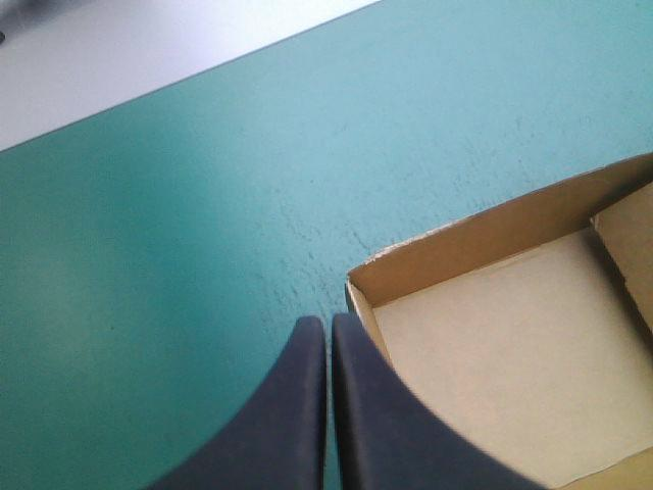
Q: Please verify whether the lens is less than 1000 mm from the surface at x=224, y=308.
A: yes
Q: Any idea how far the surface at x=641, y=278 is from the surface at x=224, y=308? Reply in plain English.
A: My estimate is 344 mm.
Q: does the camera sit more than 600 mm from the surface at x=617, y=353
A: no
